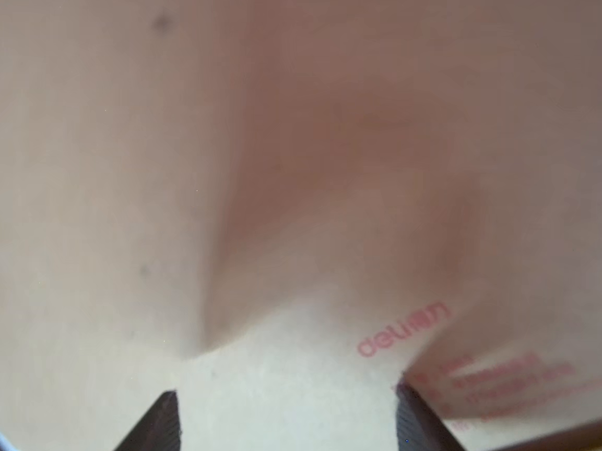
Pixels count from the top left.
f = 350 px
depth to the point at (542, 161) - 6.8 cm
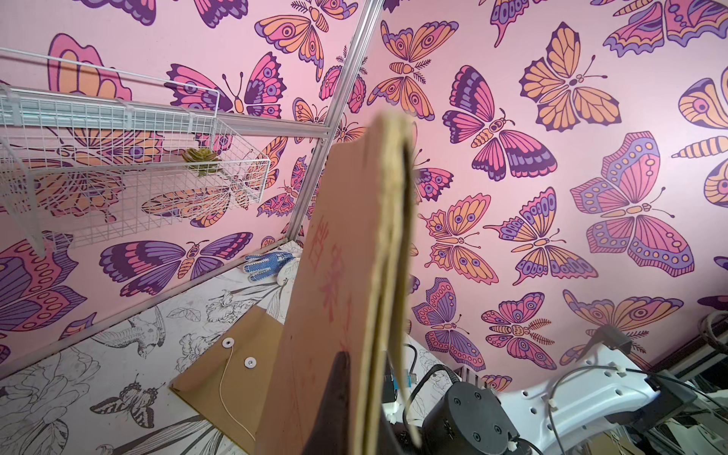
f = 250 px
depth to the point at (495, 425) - 24.6 cm
